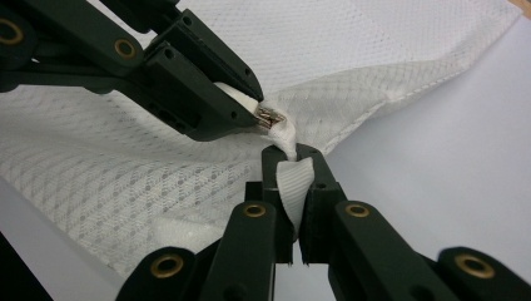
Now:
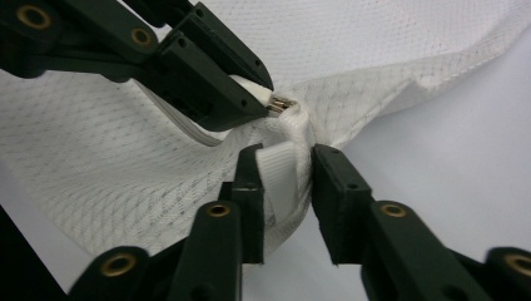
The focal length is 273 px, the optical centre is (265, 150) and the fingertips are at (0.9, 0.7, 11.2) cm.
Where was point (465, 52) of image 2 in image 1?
[435, 64]
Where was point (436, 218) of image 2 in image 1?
[415, 218]
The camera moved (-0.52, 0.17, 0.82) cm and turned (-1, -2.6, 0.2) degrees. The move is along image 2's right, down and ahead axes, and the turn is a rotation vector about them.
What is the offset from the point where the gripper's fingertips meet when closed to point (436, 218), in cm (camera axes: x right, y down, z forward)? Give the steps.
Same point in image 1: (415, 218)
Lens distortion: small
Without the rotation = (415, 218) rotated by (1, 2.6, -0.2) degrees = (431, 214)
Disparity in x = 431 - 436 = -5 px, too small to triangulate
Estimated depth ≈ 17.3 cm
Right of the camera ≈ 11.0 cm
Down from the camera ≈ 4.4 cm
Offset = (right, down, depth) - fingertips = (11.0, 4.4, 17.3) - (0.9, 0.7, 11.2) = (10.1, 3.7, 6.1) cm
Between the fingers? no
